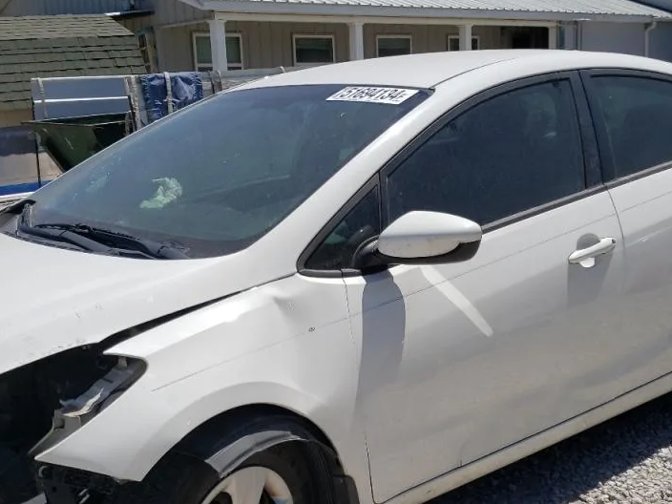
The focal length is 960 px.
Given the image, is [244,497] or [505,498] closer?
[244,497]

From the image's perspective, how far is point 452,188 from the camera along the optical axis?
10.8ft

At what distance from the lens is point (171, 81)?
1496 centimetres

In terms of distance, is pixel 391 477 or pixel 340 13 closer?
pixel 391 477

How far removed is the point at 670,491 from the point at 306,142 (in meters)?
2.00

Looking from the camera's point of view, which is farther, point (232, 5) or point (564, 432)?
point (232, 5)

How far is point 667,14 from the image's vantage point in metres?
27.7

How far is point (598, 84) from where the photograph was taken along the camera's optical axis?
3920 mm

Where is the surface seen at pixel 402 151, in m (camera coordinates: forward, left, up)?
(3.17, -0.21, 0.33)

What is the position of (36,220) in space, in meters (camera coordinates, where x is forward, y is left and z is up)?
(3.45, 1.08, 0.12)

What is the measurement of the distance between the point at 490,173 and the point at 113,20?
55.8 ft

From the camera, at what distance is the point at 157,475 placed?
97.4 inches

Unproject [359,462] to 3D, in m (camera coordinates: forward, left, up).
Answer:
(2.90, -0.07, -0.65)

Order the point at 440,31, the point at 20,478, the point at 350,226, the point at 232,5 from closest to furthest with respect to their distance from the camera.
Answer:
1. the point at 20,478
2. the point at 350,226
3. the point at 232,5
4. the point at 440,31

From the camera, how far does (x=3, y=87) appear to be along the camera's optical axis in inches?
615

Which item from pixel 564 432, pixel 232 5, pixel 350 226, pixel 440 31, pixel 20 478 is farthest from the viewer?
pixel 440 31

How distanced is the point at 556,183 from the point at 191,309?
1595 mm

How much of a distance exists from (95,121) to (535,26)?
14.9 m

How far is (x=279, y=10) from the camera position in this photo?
17.7 metres

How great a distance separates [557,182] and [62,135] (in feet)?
32.2

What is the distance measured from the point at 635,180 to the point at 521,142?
58 centimetres

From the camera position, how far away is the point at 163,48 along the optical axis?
20.1m

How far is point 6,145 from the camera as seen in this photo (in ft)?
51.2
